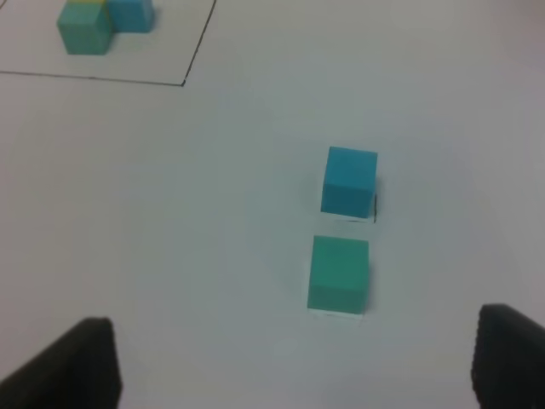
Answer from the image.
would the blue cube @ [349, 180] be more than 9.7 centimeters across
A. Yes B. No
B. No
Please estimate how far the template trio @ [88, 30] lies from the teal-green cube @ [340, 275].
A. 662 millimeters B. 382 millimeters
B. 382 millimeters
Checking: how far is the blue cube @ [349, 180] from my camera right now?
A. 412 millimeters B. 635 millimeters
A. 412 millimeters
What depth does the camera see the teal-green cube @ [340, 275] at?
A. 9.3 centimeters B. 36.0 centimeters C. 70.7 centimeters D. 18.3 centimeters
B. 36.0 centimeters
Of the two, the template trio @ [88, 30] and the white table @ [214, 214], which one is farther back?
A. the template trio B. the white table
A. the template trio
